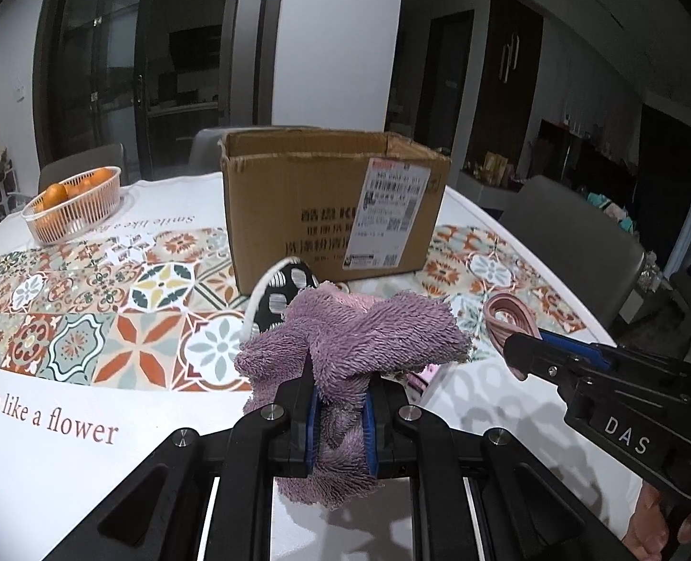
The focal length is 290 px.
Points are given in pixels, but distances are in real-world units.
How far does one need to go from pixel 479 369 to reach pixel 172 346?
11.50 inches

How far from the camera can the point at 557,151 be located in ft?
7.363

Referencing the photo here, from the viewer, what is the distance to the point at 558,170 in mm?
2396

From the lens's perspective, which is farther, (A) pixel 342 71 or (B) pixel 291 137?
(A) pixel 342 71

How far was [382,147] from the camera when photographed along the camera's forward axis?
39.2cm

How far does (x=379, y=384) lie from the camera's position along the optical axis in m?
0.091

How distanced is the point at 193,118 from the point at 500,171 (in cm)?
316.3

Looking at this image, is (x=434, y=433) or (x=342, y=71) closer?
(x=434, y=433)

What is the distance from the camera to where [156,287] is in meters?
0.295

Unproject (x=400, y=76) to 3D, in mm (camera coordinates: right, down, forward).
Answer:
(707, -2561, 3001)

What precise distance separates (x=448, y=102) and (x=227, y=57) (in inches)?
89.69

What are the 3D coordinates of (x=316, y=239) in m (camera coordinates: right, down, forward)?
(-0.028, -0.040, 0.286)

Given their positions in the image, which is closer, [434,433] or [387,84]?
[434,433]

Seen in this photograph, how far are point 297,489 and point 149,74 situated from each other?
4134 mm

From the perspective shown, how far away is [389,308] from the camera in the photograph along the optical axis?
0.316 feet

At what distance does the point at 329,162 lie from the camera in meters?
0.240

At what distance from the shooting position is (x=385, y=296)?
0.328m

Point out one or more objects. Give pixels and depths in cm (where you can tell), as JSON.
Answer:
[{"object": "fluffy purple cloth", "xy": [358, 336], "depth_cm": 9.1}, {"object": "patterned table", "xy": [82, 331]}, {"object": "open cardboard box", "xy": [335, 207], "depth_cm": 27.1}]
